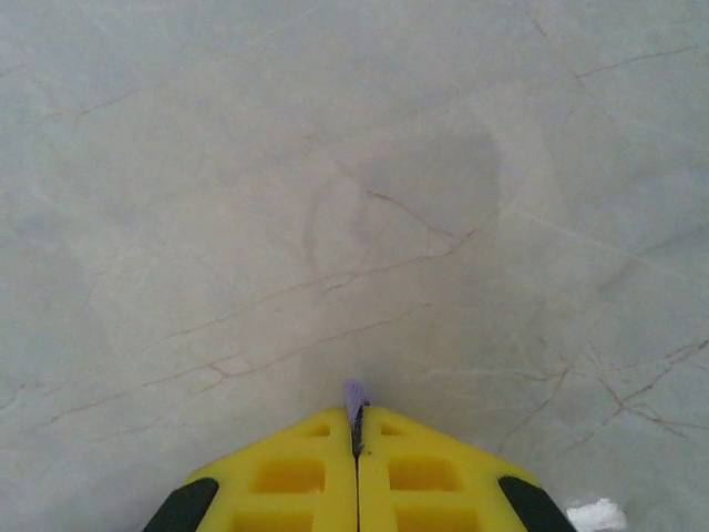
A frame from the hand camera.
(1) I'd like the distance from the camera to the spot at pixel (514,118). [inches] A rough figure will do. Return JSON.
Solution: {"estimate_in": 3}
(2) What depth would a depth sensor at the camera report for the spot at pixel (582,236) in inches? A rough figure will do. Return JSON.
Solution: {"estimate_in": 3}
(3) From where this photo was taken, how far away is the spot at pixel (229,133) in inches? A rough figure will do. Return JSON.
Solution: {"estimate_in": 4}
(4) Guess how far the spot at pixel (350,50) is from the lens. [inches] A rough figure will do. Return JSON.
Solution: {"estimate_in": 3}
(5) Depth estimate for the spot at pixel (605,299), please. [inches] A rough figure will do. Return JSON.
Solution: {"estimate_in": 3}
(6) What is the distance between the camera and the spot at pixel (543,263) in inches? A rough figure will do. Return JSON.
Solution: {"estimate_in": 3}
